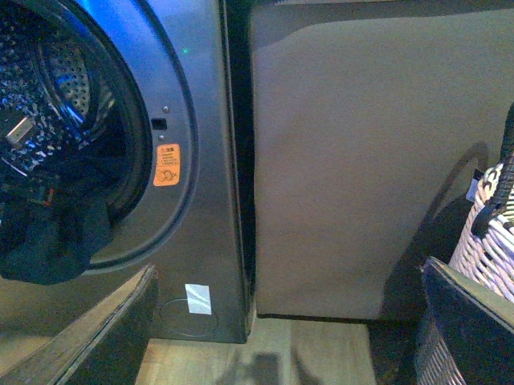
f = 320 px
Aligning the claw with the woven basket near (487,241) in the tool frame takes 21.1 cm right and 11.9 cm down.
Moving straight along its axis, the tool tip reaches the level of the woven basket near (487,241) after 16.6 cm.
